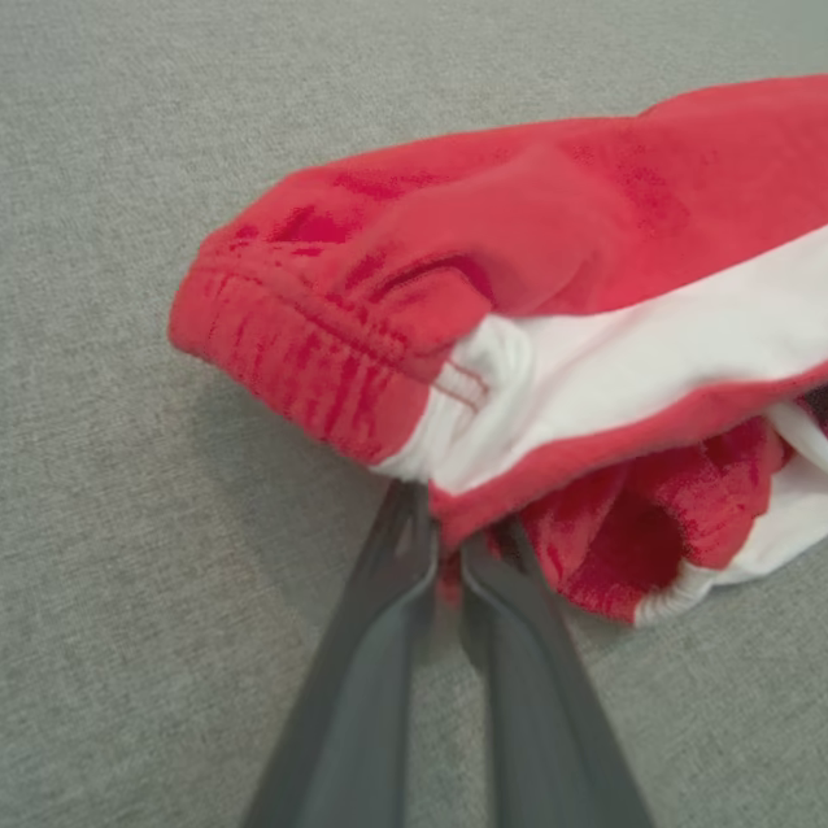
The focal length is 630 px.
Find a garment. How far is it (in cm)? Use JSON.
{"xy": [604, 319], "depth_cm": 10.2}
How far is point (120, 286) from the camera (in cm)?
16.3
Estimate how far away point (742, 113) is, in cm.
12.3
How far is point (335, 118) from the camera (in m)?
0.22
